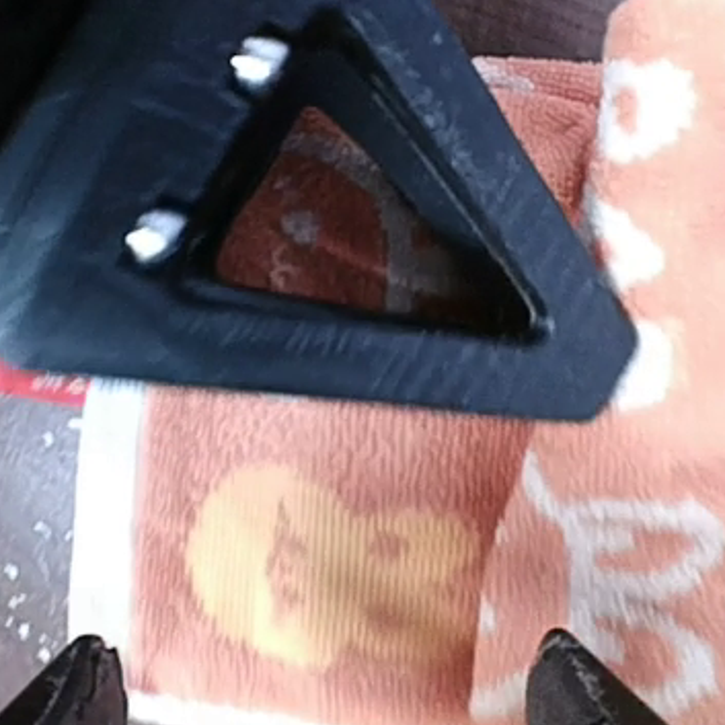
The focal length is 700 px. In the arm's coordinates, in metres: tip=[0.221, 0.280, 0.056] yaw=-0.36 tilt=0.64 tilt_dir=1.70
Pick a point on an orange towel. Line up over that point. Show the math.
Orange towel: pixel (321, 576)
Going straight down, the gripper lands at: (375, 613)
Gap right in the picture ≈ -0.010 m
Gap up in the picture ≈ 0.007 m
Picture right, in the arm's axes = (cos(yaw), sin(yaw)) = (cos(-0.36), sin(-0.36)) = (0.936, -0.352)
Picture up, in the arm's axes = (-sin(yaw), cos(yaw)) = (0.352, 0.936)
Move = gap right * picture right + gap up * picture up = -0.010 * (0.936, -0.352) + 0.007 * (0.352, 0.936) = (-0.007, 0.010) m
Goal = tip + move = (0.221, 0.280) + (-0.007, 0.010) = (0.214, 0.290) m
Length of the move = sqrt((-0.007)^2 + 0.010^2) = 0.012 m
Lined up to begin with (within 0.02 m)? 0.012 < 0.02, so yes
